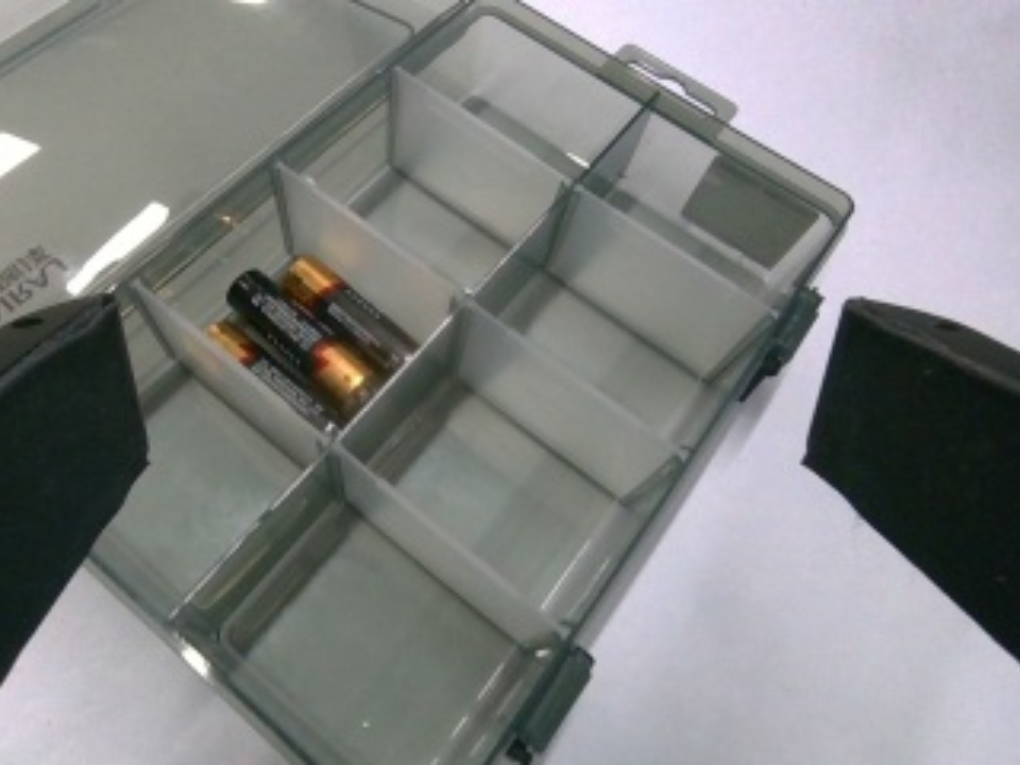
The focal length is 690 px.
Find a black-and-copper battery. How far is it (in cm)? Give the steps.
Location: (304, 342)
Edge pixels: (283, 360), (317, 322)
Apparent size = sqrt((317 - 283)^2 + (360 - 322)^2) = 51 px
True size ≈ 1.4 cm
Depth = focal length * true size / apparent size = 690 * 1.4 / 51 = 18.9 cm
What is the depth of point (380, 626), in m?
0.17
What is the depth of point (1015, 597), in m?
0.07
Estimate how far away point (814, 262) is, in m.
0.18
